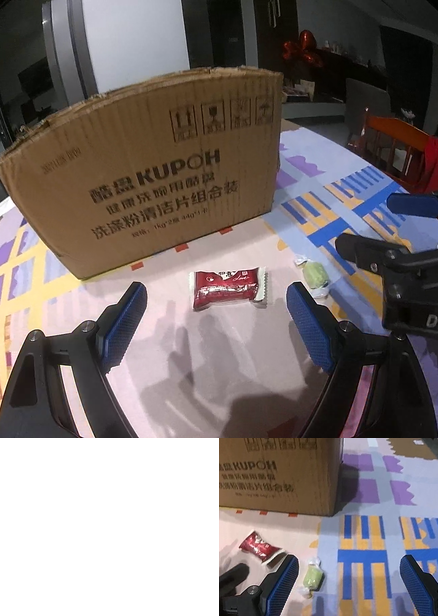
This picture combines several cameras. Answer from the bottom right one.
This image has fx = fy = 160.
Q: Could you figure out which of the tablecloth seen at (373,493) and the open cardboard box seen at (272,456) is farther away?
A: the tablecloth
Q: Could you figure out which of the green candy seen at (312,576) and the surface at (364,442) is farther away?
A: the surface at (364,442)
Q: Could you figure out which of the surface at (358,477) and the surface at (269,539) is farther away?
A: the surface at (358,477)
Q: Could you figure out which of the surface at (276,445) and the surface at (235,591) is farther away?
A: the surface at (235,591)
